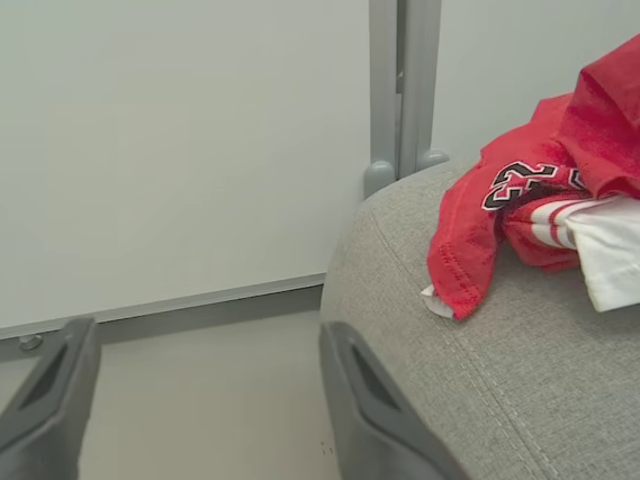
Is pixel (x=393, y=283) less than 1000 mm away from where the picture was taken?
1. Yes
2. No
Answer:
1. Yes
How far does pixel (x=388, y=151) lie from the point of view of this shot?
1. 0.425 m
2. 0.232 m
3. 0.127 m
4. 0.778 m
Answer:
4. 0.778 m
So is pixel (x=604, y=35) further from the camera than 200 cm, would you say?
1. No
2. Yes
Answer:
1. No
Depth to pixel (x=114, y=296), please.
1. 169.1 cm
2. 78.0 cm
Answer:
2. 78.0 cm
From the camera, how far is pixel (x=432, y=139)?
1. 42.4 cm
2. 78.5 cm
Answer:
2. 78.5 cm
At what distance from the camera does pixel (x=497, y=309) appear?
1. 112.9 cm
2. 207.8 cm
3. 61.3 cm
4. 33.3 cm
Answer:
4. 33.3 cm
